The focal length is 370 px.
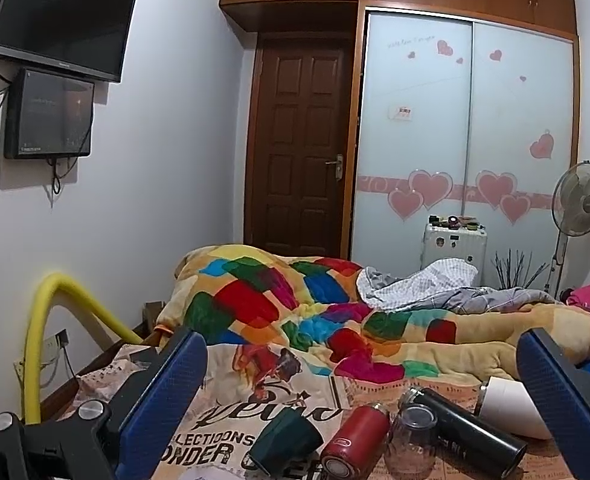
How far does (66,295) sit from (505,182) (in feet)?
8.217

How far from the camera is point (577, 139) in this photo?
1907 millimetres

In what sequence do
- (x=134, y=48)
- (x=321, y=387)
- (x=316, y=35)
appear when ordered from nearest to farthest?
1. (x=321, y=387)
2. (x=134, y=48)
3. (x=316, y=35)

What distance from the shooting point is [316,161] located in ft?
9.782

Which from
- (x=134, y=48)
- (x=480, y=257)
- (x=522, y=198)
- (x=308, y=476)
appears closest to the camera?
(x=308, y=476)

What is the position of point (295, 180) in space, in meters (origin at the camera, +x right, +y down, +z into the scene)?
(0.000, -0.490, 3.055)

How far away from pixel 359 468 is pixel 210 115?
8.325ft

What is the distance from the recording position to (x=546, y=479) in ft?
1.133

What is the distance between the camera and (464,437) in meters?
0.413

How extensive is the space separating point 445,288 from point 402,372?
0.420m

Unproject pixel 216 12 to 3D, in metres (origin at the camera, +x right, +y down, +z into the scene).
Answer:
(-0.635, -1.601, 2.281)

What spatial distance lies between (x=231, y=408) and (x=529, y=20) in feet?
8.954

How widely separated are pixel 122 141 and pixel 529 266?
2551 millimetres

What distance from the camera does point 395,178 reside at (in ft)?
7.521

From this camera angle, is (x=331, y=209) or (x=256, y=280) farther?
(x=331, y=209)

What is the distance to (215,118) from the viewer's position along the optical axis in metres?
2.628

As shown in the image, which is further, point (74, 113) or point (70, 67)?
point (74, 113)

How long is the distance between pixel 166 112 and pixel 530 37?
2.394m

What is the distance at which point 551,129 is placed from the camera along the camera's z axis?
6.414 ft

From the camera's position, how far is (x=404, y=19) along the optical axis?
206.6cm

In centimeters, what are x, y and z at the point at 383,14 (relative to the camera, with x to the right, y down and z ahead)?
(53.4, -149.8, 209.4)

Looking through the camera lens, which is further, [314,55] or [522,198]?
[314,55]

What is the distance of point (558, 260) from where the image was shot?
1.792 meters
